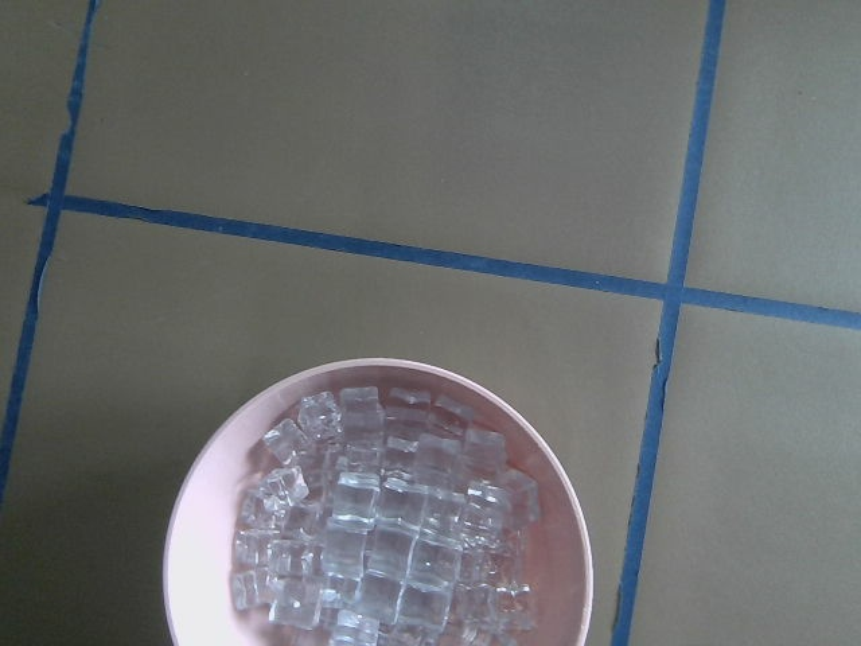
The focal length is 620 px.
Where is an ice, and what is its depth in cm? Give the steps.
Pixel: (357, 491)
Opposite edges: (351, 524), (360, 472)
Size in pixels = √((360 − 351)² + (524 − 472)²) = 53 px
Actual size ≈ 2.8 cm
Depth = focal length × actual size / size in pixels = 620 × 2.8 / 53 = 32.8 cm
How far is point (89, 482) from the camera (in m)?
0.403
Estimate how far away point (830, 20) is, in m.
0.386
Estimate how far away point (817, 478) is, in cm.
37.5
